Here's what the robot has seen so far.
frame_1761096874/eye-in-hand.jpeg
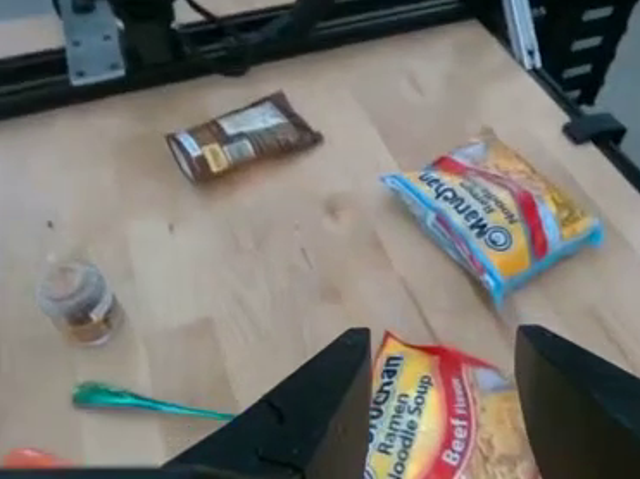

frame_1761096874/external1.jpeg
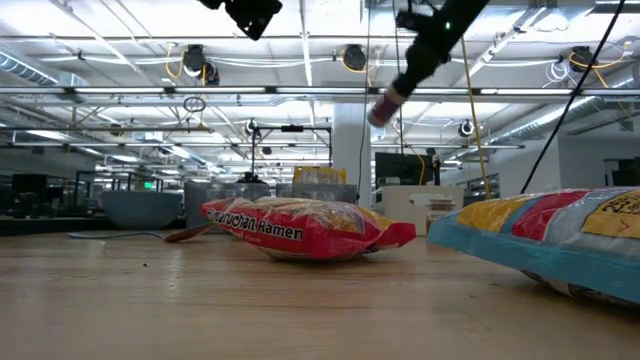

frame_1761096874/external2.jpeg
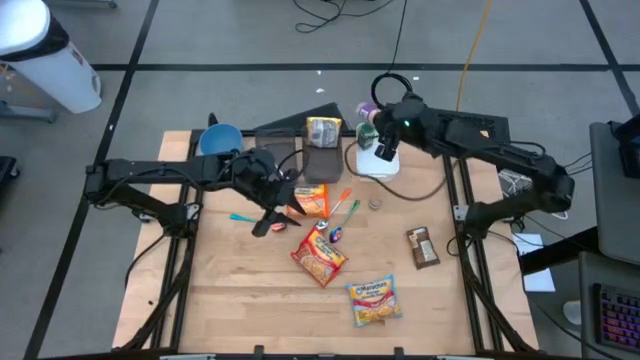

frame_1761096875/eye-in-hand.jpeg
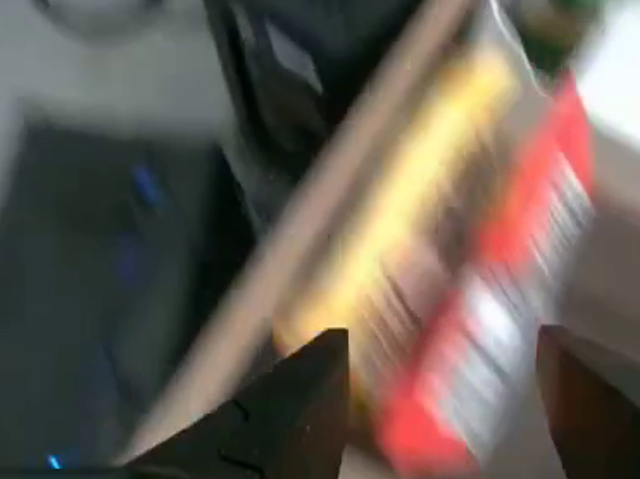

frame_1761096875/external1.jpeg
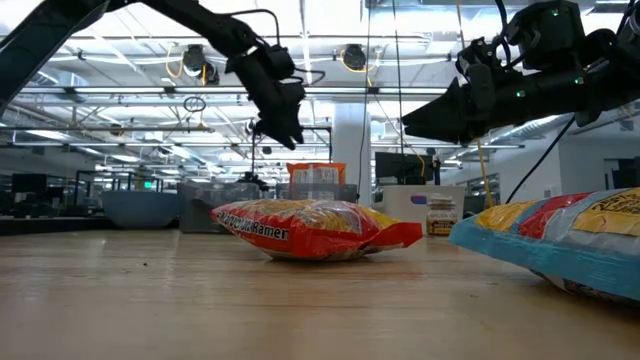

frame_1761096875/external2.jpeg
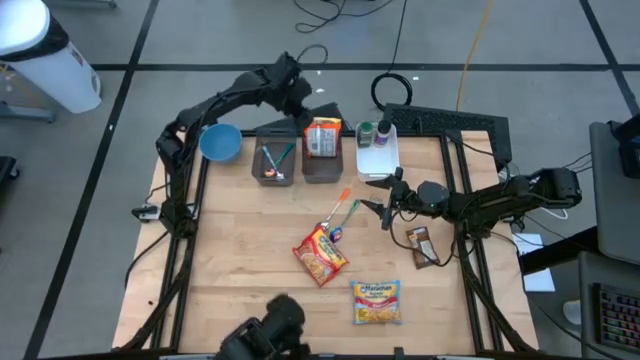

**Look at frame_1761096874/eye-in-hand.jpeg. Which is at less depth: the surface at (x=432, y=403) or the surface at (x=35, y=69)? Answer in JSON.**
{"value": "surface at (x=432, y=403)"}

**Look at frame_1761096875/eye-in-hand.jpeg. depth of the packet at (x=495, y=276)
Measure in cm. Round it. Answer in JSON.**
{"value_cm": 16}

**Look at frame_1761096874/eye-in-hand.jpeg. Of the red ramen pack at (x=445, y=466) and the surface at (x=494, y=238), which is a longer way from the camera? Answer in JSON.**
{"value": "surface at (x=494, y=238)"}

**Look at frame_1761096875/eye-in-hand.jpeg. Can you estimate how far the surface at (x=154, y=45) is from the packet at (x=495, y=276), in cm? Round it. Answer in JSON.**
{"value_cm": 125}

